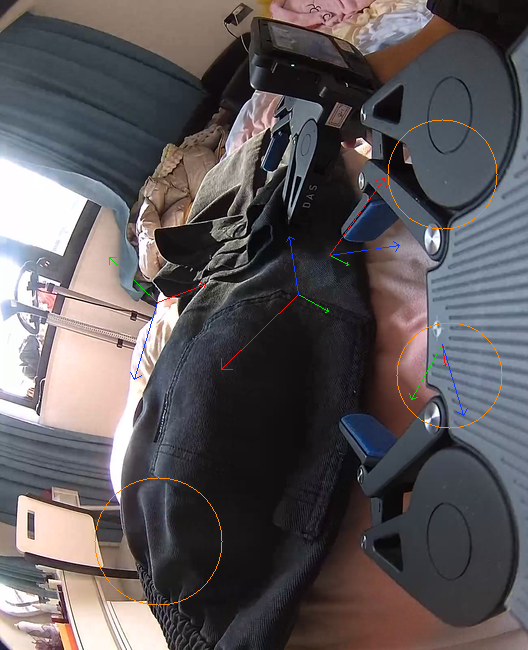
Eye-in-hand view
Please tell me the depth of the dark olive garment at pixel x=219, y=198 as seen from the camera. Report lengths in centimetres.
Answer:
40.5 cm
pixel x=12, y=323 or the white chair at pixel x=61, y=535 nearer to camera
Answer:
the white chair at pixel x=61, y=535
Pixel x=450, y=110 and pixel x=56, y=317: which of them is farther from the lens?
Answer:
pixel x=56, y=317
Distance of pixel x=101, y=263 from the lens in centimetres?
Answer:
143.1 cm
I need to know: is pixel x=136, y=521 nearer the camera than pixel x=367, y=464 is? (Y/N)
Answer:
N
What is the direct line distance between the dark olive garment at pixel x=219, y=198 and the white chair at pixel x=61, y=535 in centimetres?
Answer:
120.2 cm
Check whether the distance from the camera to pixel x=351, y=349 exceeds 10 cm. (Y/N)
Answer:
Y
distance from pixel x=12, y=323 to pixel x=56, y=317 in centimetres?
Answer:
63.2 cm
